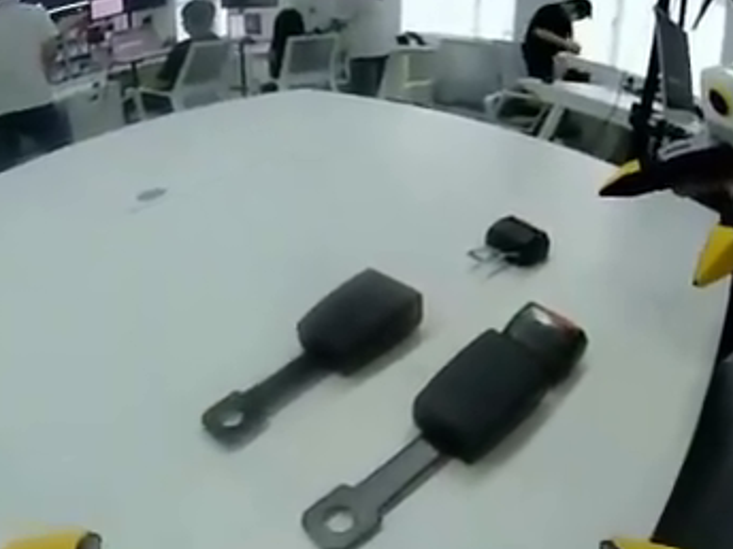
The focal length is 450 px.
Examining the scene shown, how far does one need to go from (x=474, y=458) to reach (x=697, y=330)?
267mm

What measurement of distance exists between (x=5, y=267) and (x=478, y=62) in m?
3.150

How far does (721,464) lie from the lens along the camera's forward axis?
213 mm

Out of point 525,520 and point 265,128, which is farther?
point 265,128

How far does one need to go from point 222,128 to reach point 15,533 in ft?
2.391

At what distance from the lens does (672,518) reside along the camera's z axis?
0.186 metres

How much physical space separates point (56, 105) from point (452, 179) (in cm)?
191.8

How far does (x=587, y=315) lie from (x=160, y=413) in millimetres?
311

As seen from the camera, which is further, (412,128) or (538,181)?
(412,128)

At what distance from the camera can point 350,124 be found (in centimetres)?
77.7

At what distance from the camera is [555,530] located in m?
0.178

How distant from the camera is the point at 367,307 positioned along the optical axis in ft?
0.908

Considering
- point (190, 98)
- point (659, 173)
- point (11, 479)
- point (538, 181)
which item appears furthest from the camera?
point (190, 98)

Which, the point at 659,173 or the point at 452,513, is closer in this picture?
the point at 452,513

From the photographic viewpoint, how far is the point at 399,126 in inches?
30.51

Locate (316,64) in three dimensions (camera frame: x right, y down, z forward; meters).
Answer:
(-0.258, -1.147, 2.259)

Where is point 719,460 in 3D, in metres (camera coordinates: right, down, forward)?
(0.242, 0.116, 0.217)

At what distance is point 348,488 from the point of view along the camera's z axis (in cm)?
19.2

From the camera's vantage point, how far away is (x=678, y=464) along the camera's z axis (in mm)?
207

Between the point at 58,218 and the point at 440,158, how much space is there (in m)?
0.510

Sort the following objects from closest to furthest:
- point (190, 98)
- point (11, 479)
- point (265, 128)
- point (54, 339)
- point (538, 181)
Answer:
1. point (11, 479)
2. point (54, 339)
3. point (538, 181)
4. point (265, 128)
5. point (190, 98)

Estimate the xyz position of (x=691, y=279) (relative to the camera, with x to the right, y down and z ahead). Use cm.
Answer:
(34.9, -0.5, 39.5)

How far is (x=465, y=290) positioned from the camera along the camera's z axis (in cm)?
34.4
